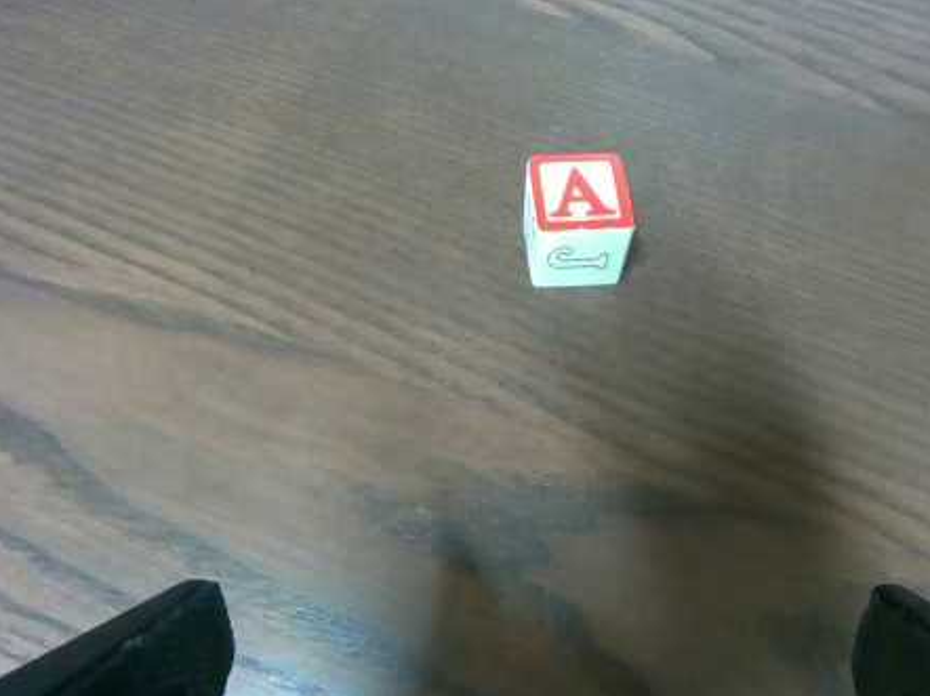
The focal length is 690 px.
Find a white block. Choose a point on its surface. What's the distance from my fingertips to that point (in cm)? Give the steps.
Where the fingertips would meet: pixel (532, 619), depth: about 9.5 cm
White block: pixel (577, 205), depth: about 20.5 cm
Forward = object depth - fingertip depth = 20.5 - 9.5 = 11.0 cm
Right of the fingertips: about 1.2 cm
Down from the fingertips: about -8.6 cm
Distance = sqrt(forward^2 + right^2 + down^2) = sqrt(11.0^2 + 1.2^2 + (-8.6)^2) = 14.0 cm
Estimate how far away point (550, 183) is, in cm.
20.8
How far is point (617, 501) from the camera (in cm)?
19.7
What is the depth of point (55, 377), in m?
0.201
